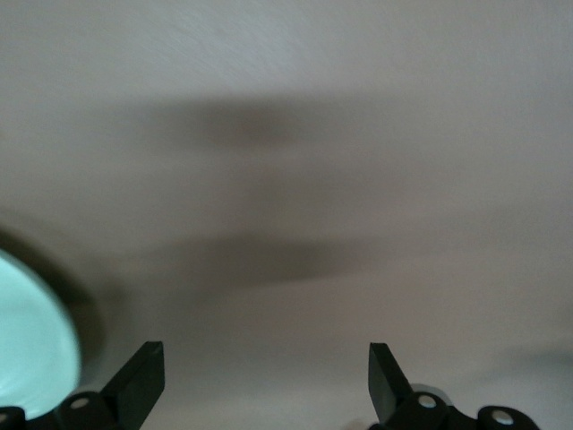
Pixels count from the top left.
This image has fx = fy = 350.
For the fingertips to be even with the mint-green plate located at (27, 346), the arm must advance 0.08 m.
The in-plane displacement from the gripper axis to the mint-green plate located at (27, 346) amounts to 0.18 m left and 0.04 m down.
